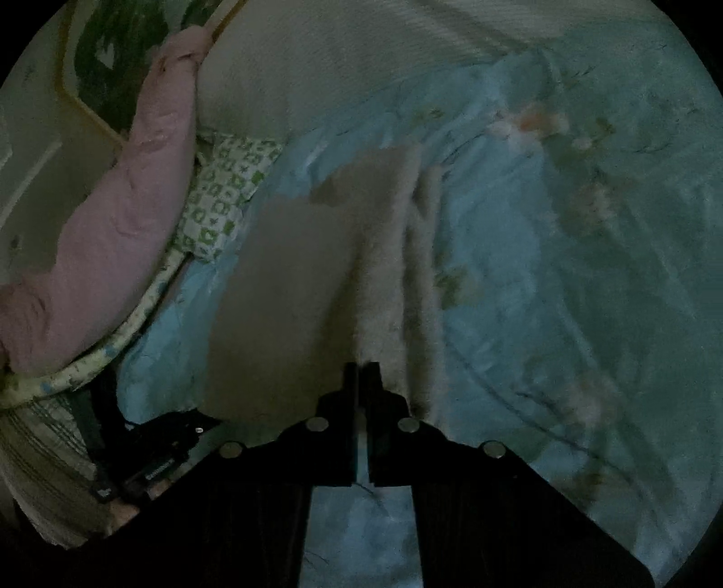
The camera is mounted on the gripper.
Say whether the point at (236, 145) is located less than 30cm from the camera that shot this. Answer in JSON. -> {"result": false}
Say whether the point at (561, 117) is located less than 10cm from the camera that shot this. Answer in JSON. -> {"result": false}
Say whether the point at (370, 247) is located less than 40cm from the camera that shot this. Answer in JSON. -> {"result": true}
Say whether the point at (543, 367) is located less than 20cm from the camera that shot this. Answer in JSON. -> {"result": true}
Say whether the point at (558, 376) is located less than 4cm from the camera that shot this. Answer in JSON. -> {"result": false}
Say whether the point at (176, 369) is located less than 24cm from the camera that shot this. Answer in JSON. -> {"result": false}
